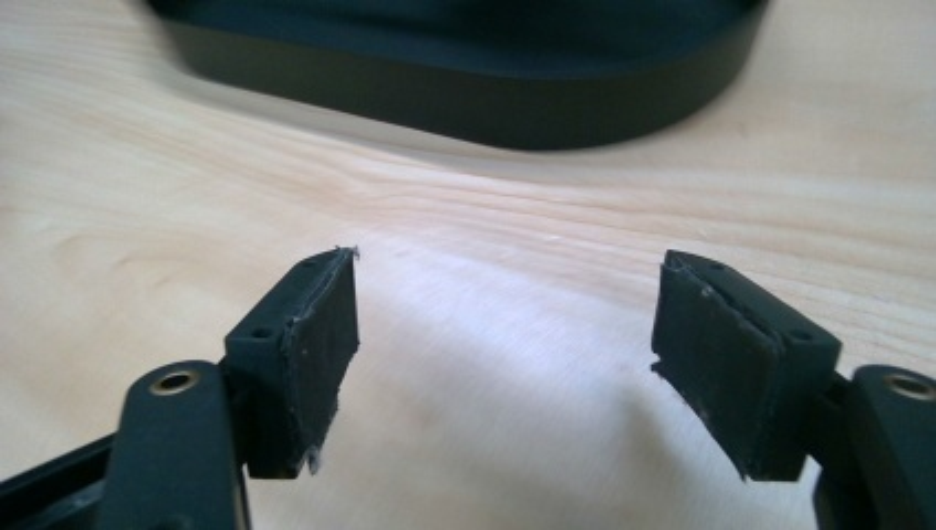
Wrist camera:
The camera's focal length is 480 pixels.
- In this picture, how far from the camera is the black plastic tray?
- 14.6 cm
